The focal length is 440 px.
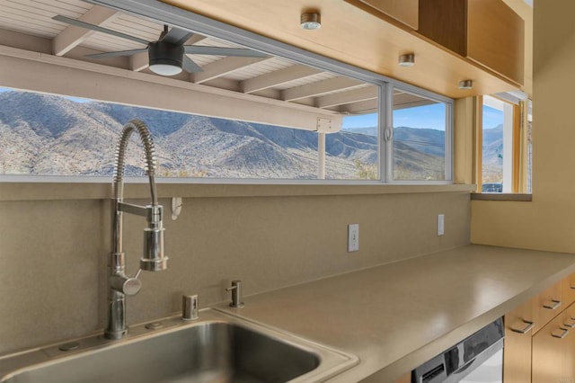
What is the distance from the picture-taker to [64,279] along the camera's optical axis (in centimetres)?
108

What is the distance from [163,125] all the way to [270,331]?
29.1 inches

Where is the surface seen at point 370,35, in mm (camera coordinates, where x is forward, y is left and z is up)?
(1528, -288, 539)

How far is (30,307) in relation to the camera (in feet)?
3.37

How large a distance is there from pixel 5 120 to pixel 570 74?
262cm

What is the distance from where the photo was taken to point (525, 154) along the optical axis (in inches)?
161

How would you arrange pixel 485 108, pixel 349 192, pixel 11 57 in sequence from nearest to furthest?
pixel 11 57 → pixel 349 192 → pixel 485 108

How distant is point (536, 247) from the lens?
2512mm

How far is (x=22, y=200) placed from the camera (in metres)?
0.99

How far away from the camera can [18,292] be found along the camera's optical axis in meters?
1.01

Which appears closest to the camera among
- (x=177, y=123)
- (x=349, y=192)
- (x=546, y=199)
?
(x=177, y=123)

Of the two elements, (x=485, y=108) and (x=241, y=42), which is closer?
(x=241, y=42)

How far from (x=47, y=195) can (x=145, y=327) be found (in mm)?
427

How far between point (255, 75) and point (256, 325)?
37.6 inches

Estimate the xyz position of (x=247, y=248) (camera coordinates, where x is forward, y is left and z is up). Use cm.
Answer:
(148, 13, -19)

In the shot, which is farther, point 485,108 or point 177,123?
point 485,108

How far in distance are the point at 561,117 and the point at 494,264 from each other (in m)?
0.99

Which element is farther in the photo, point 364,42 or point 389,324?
point 364,42

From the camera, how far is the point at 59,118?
1.21m

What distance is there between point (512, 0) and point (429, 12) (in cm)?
201

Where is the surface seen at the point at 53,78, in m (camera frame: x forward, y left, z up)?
(1.20, 0.64, 0.31)

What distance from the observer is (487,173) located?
347 centimetres

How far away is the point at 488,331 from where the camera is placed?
1.31 meters
